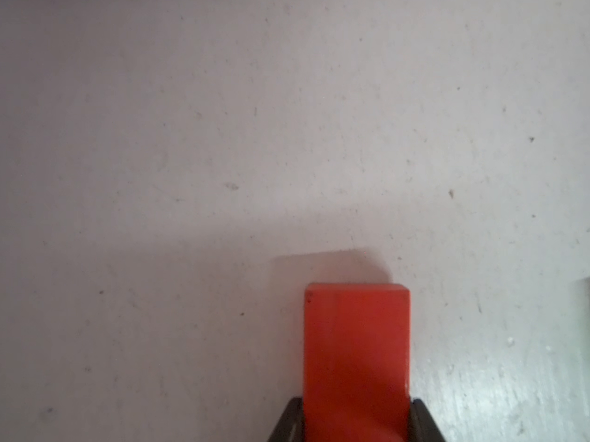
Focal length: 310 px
**Question:** How far away from the viewer does the surface at (106, 410) sit?
**Answer:** about 0.099 m

**Question:** Is it more than 0.06 m from the camera to the surface at (378, 267)?
**Answer:** yes

**Question:** is the surface at (269, 220) further away than 0.2 m from cam
**Answer:** no

